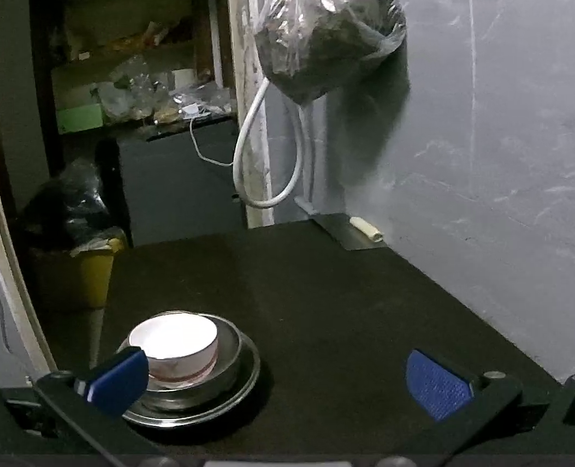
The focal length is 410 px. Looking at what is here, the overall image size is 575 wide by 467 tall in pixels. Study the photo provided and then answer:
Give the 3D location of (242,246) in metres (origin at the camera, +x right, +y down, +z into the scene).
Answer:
(-0.083, 0.024, 0.739)

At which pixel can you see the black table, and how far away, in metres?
(327,289), 0.581 metres

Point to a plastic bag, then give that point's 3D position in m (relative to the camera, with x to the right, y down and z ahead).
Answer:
[327,33], at (0.059, -0.289, 0.532)

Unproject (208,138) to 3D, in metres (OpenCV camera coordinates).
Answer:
(-0.269, -0.328, 1.355)

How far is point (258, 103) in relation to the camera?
873 mm

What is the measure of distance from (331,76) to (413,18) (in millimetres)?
163

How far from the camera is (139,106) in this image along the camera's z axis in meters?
1.98

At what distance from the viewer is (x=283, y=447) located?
0.32 m

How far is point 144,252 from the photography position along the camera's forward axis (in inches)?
28.80

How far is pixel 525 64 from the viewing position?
34.9 cm

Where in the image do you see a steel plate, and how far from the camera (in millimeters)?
(243, 379), 365 millimeters

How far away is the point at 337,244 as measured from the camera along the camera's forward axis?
28.83 inches

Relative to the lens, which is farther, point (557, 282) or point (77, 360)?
point (77, 360)

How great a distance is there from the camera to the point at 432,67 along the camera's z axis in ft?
1.65

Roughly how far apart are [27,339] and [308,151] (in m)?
0.96

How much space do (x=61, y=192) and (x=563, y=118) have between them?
6.586ft

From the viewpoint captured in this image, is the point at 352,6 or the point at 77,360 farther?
the point at 77,360

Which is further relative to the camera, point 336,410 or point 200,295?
point 200,295

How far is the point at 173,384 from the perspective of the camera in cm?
33.6

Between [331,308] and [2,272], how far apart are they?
35.57 inches
